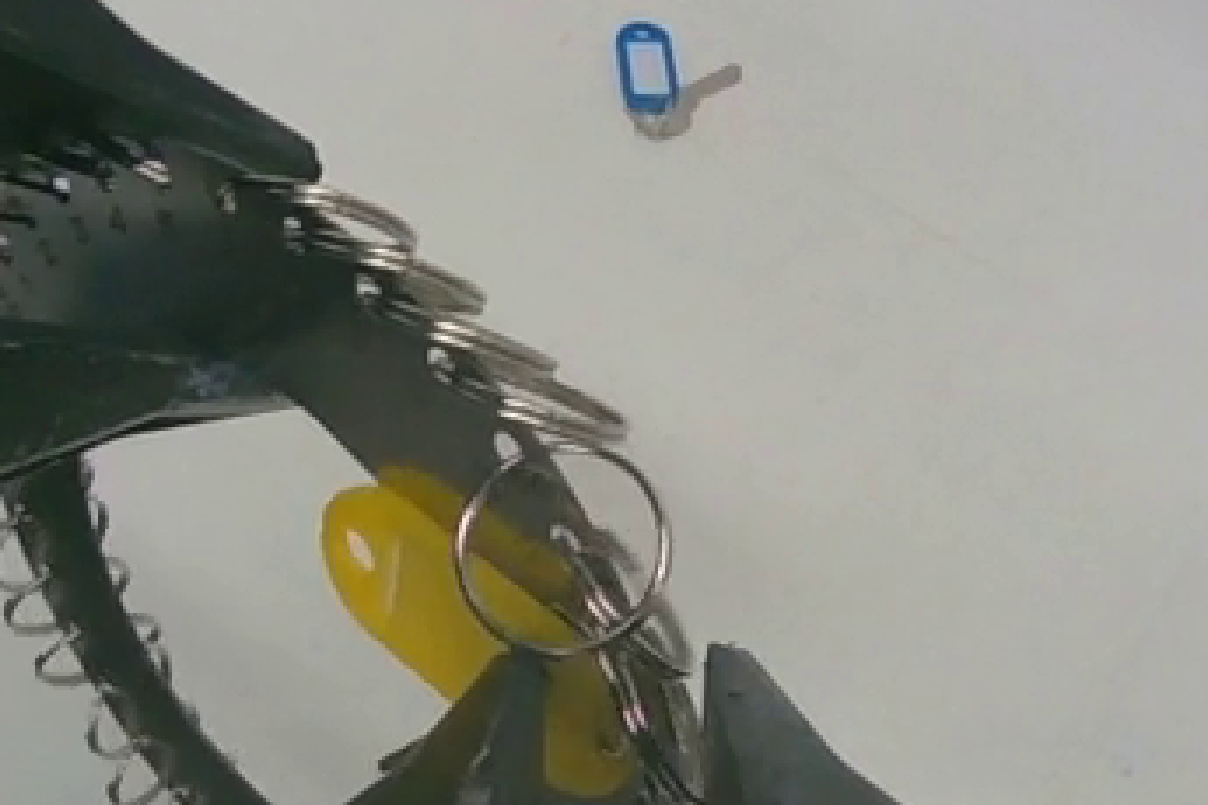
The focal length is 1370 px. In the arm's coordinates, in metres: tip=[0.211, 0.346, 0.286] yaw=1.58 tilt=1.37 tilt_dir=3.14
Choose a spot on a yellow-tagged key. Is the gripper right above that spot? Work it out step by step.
Yellow-tagged key: at (386, 551)
Where the gripper would land: (621, 679)
Offset right in the picture ≈ -0.027 m
Offset up in the picture ≈ 0.016 m
Picture right, in the arm's axes = (cos(yaw), sin(yaw)) = (cos(1.58), sin(1.58)) = (-0.009, 1.000)
Picture up, in the arm's axes = (-sin(yaw), cos(yaw)) = (-1.000, -0.009)
Move = offset right * picture right + offset up * picture up = -0.027 * (-0.009, 1.000) + 0.016 * (-1.000, -0.009) = (-0.016, -0.027) m
Target = tip + move = (0.211, 0.346) + (-0.016, -0.027) = (0.195, 0.319) m
Distance to move = sqrt((-0.016)^2 + (-0.027)^2) = 0.031 m
Lined up (within 0.02 m)? 0.031 >= 0.02, so no
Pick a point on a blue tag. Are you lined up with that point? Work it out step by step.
Blue tag: at (642, 47)
Where the gripper would land: (621, 679)
Offset right in the picture ≈ 0.025 m
Offset up in the picture ≈ 0.367 m
Picture right, in the arm's axes = (cos(yaw), sin(yaw)) = (cos(1.58), sin(1.58)) = (-0.009, 1.000)
Picture up, in the arm's axes = (-sin(yaw), cos(yaw)) = (-1.000, -0.009)
Move = offset right * picture right + offset up * picture up = 0.025 * (-0.009, 1.000) + 0.367 * (-1.000, -0.009) = (-0.367, 0.022) m
Target = tip + move = (0.211, 0.346) + (-0.367, 0.022) = (-0.156, 0.368) m
Distance to move = sqrt((-0.367)^2 + 0.022^2) = 0.368 m
Lined up (within 0.02 m)? 0.368 >= 0.02, so no
